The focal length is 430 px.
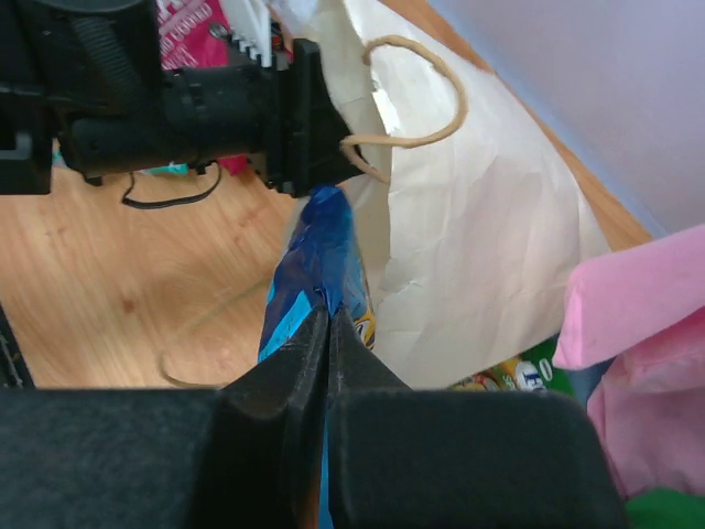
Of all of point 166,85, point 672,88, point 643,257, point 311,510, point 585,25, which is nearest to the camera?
point 311,510

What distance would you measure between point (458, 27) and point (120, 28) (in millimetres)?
606

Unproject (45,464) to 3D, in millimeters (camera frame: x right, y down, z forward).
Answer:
(-22, 14, 30)

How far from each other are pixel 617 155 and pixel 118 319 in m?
0.638

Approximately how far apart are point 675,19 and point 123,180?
63.2 centimetres

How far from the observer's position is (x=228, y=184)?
1.778ft

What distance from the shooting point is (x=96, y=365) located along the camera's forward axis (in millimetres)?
456

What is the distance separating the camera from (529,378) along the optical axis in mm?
451

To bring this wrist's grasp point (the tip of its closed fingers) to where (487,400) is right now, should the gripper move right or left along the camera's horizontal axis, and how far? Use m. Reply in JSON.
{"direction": "right", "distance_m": 0.017}

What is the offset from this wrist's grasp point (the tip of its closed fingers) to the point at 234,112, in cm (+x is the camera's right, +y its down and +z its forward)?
(-6.3, -10.9, 10.9)

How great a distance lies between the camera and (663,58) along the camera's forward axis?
44.5 centimetres

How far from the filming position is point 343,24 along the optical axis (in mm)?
242

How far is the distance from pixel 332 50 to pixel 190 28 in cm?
36.2

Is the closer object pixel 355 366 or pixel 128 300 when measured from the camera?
pixel 355 366

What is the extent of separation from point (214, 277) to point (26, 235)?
231mm

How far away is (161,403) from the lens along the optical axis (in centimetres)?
3.3

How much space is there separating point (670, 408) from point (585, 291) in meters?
0.138

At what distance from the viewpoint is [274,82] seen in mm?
252

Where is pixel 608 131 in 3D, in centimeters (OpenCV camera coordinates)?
(32.9, -16.5, 53.8)

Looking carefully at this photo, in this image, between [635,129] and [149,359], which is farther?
[635,129]

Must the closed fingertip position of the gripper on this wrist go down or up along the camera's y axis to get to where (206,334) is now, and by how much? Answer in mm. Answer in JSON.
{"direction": "down", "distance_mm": 61}

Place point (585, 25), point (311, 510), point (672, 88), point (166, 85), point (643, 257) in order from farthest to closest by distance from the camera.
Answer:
point (585, 25) > point (672, 88) > point (643, 257) > point (166, 85) > point (311, 510)

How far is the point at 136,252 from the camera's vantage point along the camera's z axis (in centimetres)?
50.4

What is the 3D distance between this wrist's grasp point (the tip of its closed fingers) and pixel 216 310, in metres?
0.367

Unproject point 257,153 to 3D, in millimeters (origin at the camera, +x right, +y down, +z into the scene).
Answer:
(-62, -73, 288)

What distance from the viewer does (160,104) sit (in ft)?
0.733
